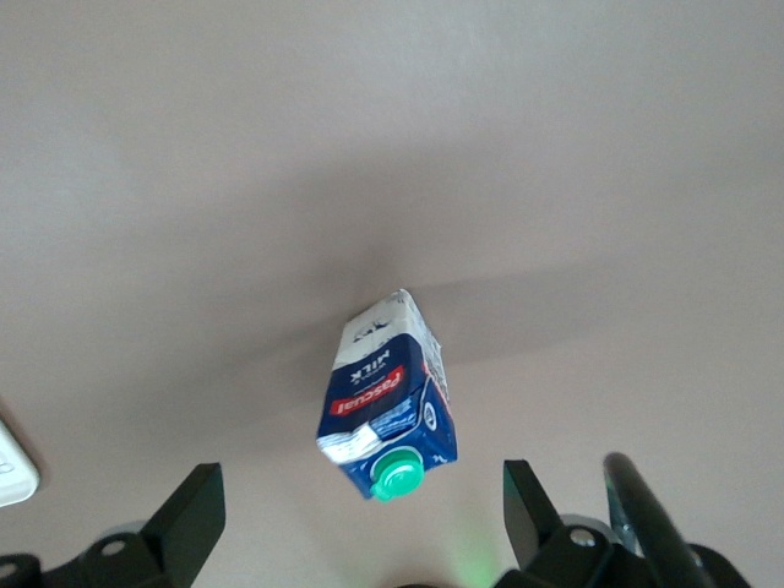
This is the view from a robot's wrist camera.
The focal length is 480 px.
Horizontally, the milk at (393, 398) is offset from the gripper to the right.
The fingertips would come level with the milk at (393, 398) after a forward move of 131mm.
